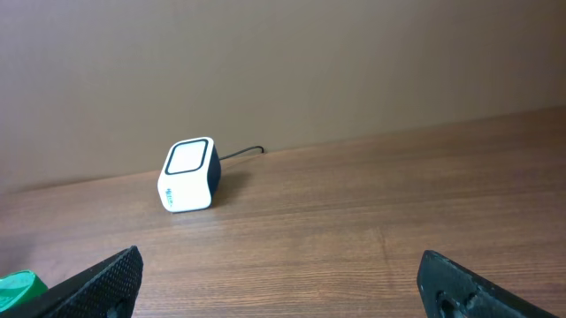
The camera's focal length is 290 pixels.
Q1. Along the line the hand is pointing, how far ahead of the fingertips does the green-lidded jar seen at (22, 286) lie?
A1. 13.1 centimeters

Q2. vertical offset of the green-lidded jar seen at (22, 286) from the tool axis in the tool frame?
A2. down: 16.3 centimeters

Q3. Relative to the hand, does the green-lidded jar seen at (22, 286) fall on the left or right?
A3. left

